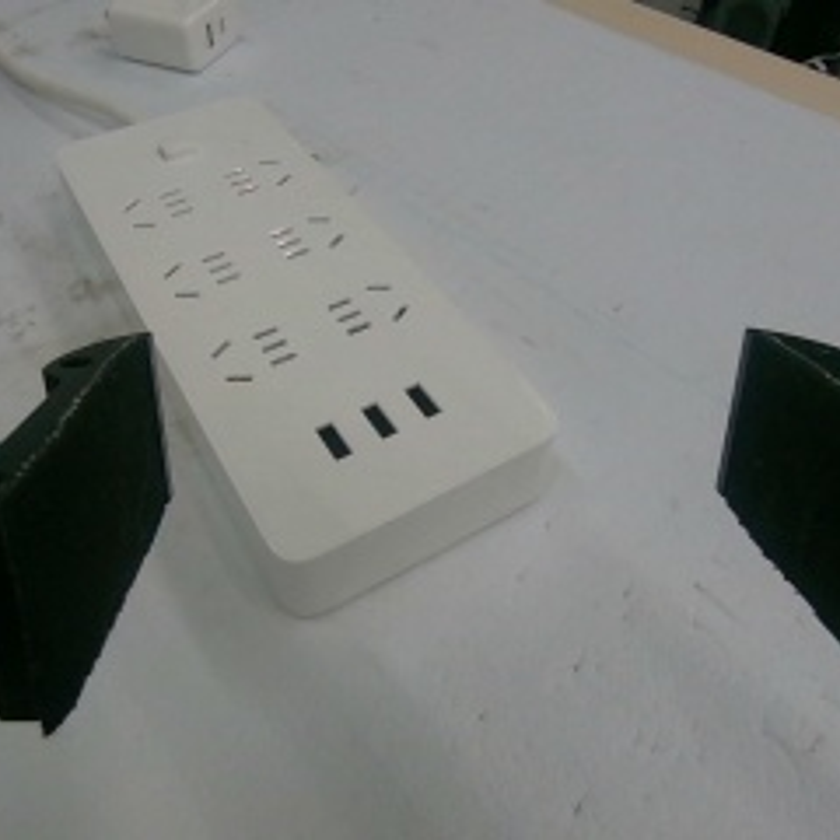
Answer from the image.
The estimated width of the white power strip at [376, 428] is 85 millimetres.
